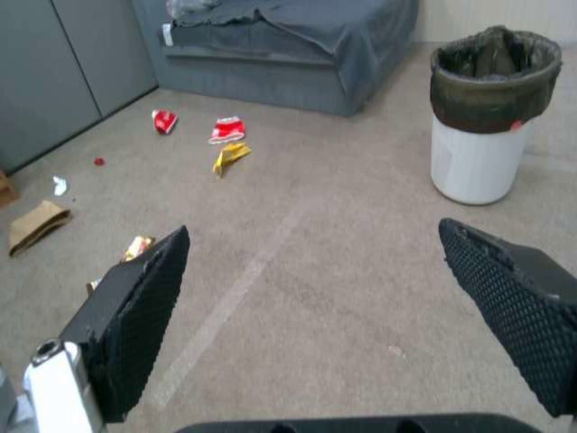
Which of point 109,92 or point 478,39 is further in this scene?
point 109,92

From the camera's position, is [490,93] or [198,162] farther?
[198,162]

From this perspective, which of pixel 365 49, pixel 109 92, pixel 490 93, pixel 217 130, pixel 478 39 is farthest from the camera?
pixel 109 92

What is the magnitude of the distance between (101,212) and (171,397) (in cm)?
73.1

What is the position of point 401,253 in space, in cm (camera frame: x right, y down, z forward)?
(27.6, 6.0, 71.2)

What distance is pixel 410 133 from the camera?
1.056 metres

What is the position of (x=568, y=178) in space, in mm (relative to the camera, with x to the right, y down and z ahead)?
(738, -83, 760)

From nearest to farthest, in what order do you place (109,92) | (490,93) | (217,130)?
1. (490,93)
2. (217,130)
3. (109,92)

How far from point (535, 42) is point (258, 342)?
0.816m

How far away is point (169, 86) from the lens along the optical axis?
1.871 metres

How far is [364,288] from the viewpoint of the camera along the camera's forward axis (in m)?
0.666

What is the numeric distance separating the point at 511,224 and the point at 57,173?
1.748 m

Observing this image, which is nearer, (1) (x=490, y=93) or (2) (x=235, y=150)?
(1) (x=490, y=93)

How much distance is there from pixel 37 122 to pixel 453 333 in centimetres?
193.8

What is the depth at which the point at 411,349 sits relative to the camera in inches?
21.98

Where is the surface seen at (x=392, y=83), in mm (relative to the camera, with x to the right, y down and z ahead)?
(492, -479, 1363)

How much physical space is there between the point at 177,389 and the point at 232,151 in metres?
0.691

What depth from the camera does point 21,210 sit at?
3.929 feet

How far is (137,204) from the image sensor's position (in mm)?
1061

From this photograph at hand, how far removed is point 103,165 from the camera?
4.349 ft

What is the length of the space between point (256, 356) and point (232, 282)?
0.182 meters

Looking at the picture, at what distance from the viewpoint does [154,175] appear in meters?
1.179

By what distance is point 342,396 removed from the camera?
52.5cm
